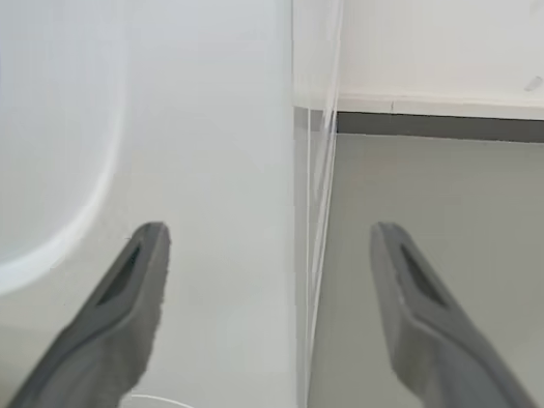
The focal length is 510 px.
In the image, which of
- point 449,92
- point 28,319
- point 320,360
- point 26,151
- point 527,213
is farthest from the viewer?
point 449,92

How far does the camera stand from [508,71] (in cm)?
78.6

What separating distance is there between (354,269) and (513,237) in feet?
0.75

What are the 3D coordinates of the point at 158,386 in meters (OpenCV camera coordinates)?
(-0.088, 0.142, 0.387)

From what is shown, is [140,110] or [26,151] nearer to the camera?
[140,110]

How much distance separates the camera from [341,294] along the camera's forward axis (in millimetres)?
645

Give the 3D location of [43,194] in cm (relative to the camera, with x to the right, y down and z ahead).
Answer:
(-13.3, -0.6, 28.9)

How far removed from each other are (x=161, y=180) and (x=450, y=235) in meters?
0.56

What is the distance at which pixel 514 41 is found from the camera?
0.76 m

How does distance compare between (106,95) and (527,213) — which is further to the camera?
(527,213)

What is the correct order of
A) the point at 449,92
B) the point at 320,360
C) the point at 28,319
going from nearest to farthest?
1. the point at 28,319
2. the point at 320,360
3. the point at 449,92

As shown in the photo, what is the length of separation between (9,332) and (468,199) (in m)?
0.64

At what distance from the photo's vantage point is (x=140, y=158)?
0.23 meters

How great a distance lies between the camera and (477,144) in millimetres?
862

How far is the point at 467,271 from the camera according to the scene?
66.1 cm

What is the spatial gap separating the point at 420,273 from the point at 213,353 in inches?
10.62

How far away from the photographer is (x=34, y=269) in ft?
1.02

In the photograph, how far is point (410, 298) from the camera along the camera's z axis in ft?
0.29

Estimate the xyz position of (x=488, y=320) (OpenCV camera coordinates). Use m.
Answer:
(0.257, 0.139, 0.603)

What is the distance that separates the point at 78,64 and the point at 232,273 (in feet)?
0.43

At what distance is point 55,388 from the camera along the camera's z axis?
0.07m

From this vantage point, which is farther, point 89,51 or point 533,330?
point 533,330

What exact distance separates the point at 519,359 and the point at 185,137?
50.5 cm
